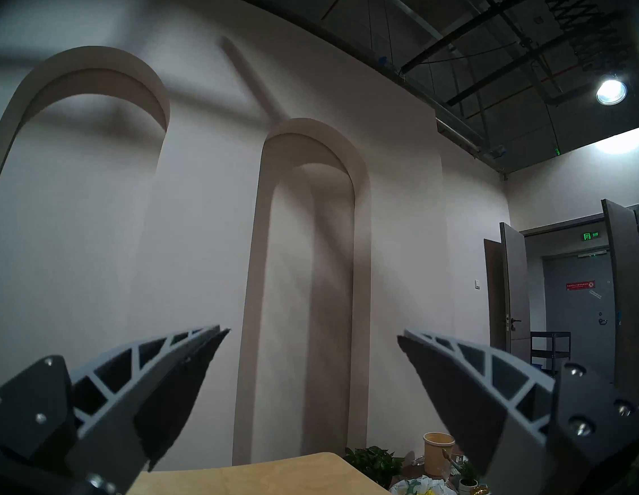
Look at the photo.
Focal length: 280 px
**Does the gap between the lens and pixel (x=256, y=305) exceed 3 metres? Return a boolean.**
False

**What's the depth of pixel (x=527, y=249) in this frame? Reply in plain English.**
The distance between the lens and pixel (x=527, y=249) is 5.18 metres.

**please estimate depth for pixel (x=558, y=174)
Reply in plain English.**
From the viewpoint of this photo, pixel (x=558, y=174) is 3.20 metres away.

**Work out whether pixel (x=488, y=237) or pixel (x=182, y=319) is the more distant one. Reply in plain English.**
Measured from the camera, the farther of pixel (x=488, y=237) and pixel (x=182, y=319) is pixel (x=488, y=237).

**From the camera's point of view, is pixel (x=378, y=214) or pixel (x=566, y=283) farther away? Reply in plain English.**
Of pixel (x=566, y=283) and pixel (x=378, y=214), the one farther from the camera is pixel (x=566, y=283).

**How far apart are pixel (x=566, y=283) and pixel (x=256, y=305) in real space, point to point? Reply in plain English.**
Taking depth into account, pixel (x=566, y=283) and pixel (x=256, y=305) are 5.76 metres apart.

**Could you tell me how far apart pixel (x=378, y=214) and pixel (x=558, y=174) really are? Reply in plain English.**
Going straight from pixel (x=378, y=214) to pixel (x=558, y=174) covers 3.11 metres.

